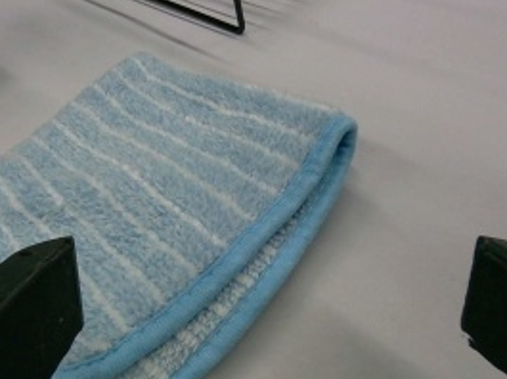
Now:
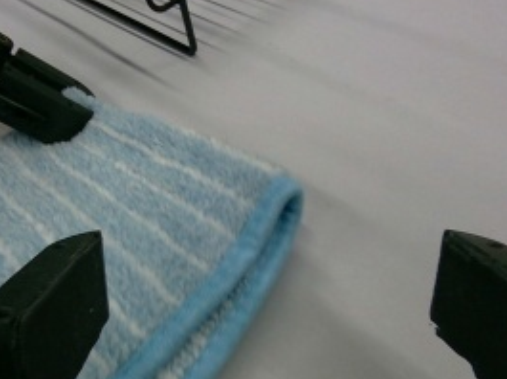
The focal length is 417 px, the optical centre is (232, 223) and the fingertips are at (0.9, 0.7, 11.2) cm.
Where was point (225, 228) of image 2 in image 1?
[290, 159]
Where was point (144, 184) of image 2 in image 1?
[214, 132]
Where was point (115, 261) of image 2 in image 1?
[195, 189]
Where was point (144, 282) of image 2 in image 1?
[221, 204]
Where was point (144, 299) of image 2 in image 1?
[222, 217]
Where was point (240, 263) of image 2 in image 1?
[304, 186]
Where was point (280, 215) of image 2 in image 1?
[337, 147]
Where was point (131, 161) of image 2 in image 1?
[199, 115]
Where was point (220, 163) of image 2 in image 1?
[282, 108]
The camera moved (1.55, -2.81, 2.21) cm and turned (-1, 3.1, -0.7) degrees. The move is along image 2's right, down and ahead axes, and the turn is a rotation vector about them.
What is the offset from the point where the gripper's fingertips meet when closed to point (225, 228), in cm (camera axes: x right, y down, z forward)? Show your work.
Match in image 1: (290, 159)
Lens distortion: small
Without the rotation = (290, 159) rotated by (1, -3.1, 0.7) degrees = (268, 153)
Shift in y = 153 - 228 = -75 px
Pixels from centre = 153 - 223 = -70 px
Depth = (focal length * move down - pixels from centre * move ahead) / shift = (417 * (-2.81) - (-70) * 2.21) / (-75) = (-1171.77 - (-154.7)) / (-75) = -1017.07 / (-75) = 13.6 cm
Right of the camera = (x - centre x) * depth / focal length = (225 - 232) * 13.6 / 417 = -0.2 cm
Down from the camera = (y - centre y) * depth / focal length = (228 - 223) * 13.6 / 417 = 0.2 cm
Offset = (right, down, depth) - fingertips = (-0.2, 0.2, 13.6) - (0.9, 0.7, 11.2) = (-1.1, -0.5, 2.4) cm
Between the fingers? no
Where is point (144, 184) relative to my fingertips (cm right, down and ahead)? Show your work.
Match in image 1: (214, 132)
Lens distortion: small
Without the rotation = (214, 132) rotated by (1, -3.1, 0.7) degrees = (192, 124)
Shift in y = 124 - 184 = -60 px
Pixels from centre = 124 - 223 = -99 px
Depth = (focal length * move down - pixels from centre * move ahead) / shift = (417 * (-2.81) - (-99) * 2.21) / (-60) = (-1171.77 - (-218.79)) / (-60) = -952.98 / (-60) = 15.9 cm
Right of the camera = (x - centre x) * depth / focal length = (144 - 232) * 15.9 / 417 = -3.4 cm
Down from the camera = (y - centre y) * depth / focal length = (184 - 223) * 15.9 / 417 = -1.5 cm
Offset = (right, down, depth) - fingertips = (-3.4, -1.5, 15.9) - (0.9, 0.7, 11.2) = (-4.3, -2.2, 4.7) cm
Between the fingers? no
